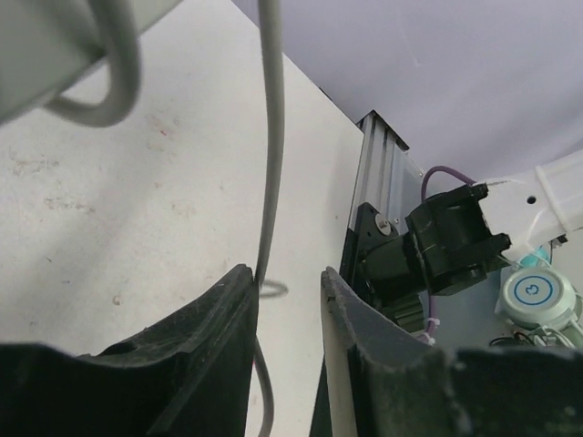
Query: Which is nearest the camera out of pixel 248,108 and pixel 573,319?
Result: Pixel 248,108
Query: Say how much deeper pixel 322,122 sits than pixel 127,208. Round it.
Result: 24 cm
Query: How far away from the viewer does pixel 305,135 sit? Round it.
Result: 48 cm
Query: the depth at pixel 224,127? Round it.
Result: 39 cm
